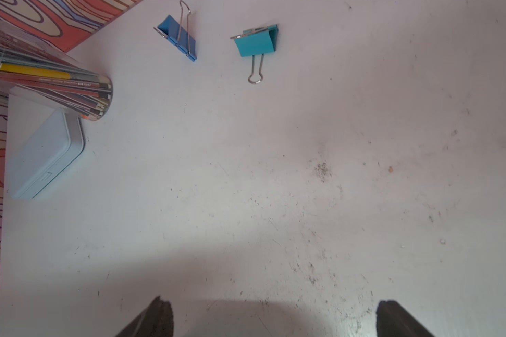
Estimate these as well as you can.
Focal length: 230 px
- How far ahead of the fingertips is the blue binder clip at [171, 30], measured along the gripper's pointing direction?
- 308 millimeters in the pointing direction.
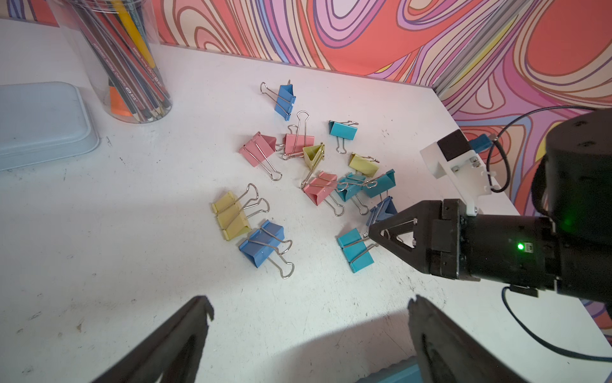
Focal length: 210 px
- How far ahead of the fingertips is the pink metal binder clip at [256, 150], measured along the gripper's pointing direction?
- 238 millimeters in the pointing direction.
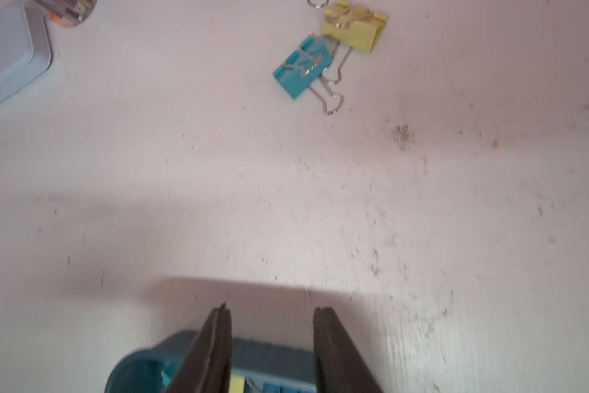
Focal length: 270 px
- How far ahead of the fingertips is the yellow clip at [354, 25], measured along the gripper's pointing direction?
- 198 millimeters in the pointing direction.
